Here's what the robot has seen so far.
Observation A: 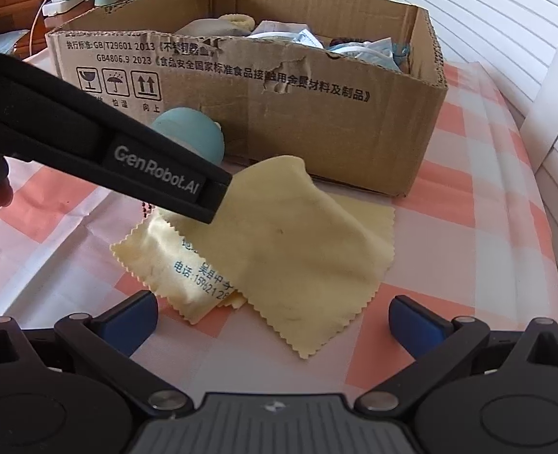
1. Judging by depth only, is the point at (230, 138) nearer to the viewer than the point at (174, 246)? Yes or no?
No
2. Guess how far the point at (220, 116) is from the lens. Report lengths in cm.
19.5
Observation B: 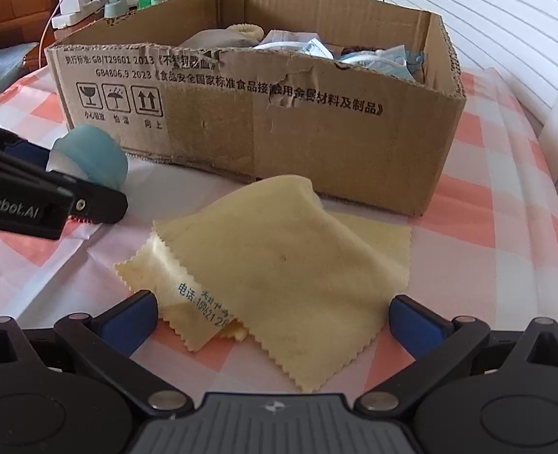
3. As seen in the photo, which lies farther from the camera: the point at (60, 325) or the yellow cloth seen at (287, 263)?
yellow cloth seen at (287, 263)
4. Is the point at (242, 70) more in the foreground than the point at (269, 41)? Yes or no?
Yes
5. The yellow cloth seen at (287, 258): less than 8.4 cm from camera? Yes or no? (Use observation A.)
No
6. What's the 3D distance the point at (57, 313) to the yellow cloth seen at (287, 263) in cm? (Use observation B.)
11.1
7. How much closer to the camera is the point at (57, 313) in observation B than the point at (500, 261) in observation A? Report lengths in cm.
3.8
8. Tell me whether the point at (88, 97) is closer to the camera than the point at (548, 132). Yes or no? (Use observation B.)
Yes
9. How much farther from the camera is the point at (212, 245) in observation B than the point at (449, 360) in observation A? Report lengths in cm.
6.2
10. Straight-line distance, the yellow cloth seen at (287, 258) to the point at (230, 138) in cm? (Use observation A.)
9.0
